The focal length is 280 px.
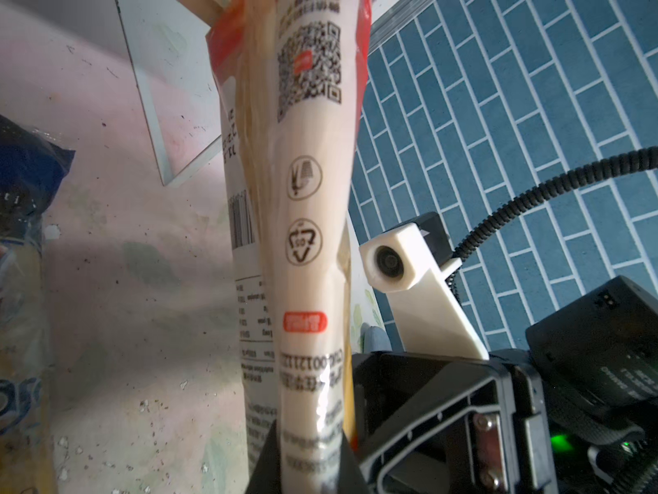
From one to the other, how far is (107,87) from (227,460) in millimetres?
325

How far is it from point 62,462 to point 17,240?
12.0cm

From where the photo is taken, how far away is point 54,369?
148 mm

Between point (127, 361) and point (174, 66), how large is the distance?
30.7 centimetres

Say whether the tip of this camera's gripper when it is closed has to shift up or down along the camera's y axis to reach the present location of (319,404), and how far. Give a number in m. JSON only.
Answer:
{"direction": "up", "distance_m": 0.025}

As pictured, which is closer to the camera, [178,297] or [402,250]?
[402,250]

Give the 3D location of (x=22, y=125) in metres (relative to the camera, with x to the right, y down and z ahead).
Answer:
(-0.209, -0.078, 0.176)

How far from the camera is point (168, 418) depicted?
19.2 centimetres

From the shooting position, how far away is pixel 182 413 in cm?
20.2

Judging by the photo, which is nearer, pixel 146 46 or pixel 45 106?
pixel 45 106

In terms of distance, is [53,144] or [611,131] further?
[611,131]

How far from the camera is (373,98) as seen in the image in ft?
2.233

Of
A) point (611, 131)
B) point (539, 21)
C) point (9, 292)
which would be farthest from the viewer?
point (539, 21)

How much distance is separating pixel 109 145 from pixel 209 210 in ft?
0.322

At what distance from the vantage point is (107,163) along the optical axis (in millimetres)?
217

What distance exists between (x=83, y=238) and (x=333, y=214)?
212 mm

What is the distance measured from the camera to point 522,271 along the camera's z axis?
1.825 ft

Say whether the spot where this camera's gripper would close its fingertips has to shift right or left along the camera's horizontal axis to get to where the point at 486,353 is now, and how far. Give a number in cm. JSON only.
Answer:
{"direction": "right", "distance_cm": 8.5}

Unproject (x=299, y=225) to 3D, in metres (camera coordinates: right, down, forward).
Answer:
(-0.007, -0.004, 0.062)

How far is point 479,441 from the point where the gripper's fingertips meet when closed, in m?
0.068

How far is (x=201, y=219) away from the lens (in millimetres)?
279

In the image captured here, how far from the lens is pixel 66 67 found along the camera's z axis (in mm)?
215

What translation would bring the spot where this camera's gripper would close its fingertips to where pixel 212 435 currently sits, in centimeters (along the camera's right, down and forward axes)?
(-9.0, 9.2, 12.5)

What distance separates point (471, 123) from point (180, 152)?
1.812ft

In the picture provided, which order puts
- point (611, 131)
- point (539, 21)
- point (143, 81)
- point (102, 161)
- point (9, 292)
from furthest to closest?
point (539, 21)
point (611, 131)
point (143, 81)
point (102, 161)
point (9, 292)

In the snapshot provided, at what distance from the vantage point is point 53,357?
5.86 inches

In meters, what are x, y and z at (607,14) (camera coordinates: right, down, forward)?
(0.442, -0.346, 0.509)
